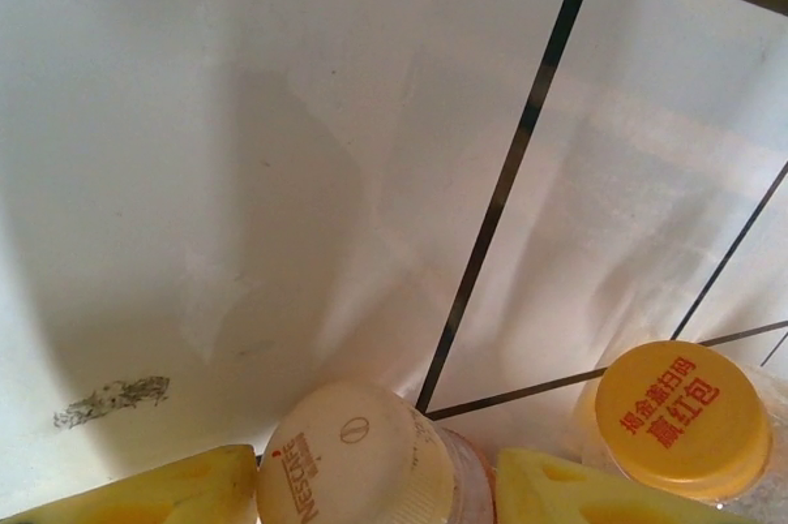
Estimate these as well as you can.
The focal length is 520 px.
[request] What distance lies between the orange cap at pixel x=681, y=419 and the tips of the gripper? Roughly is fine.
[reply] Approximately 6 centimeters.
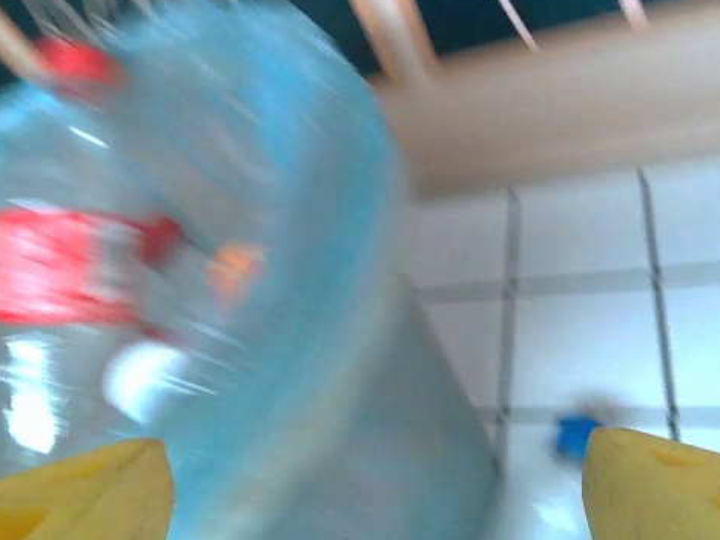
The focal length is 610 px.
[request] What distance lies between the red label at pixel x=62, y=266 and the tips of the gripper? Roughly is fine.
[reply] Approximately 20 centimeters.
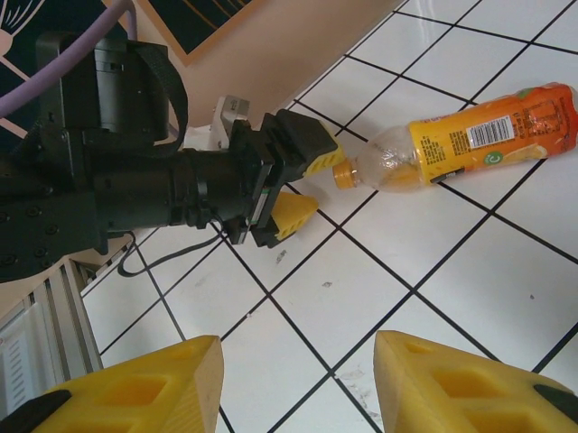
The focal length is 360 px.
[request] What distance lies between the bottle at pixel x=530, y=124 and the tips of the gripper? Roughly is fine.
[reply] Approximately 29 centimeters.
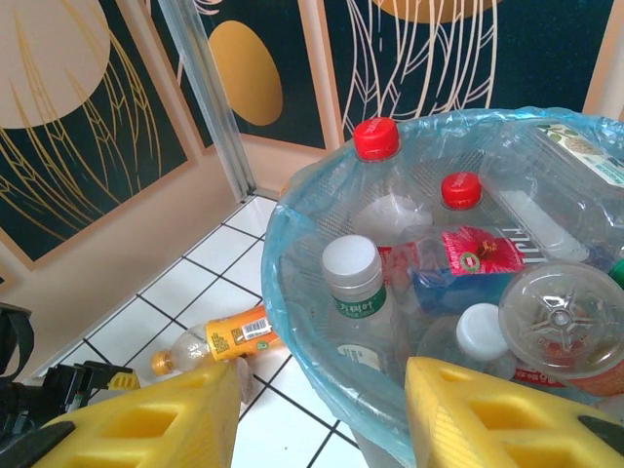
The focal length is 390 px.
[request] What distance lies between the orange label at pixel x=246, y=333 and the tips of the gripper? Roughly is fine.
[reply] Approximately 40 centimeters.
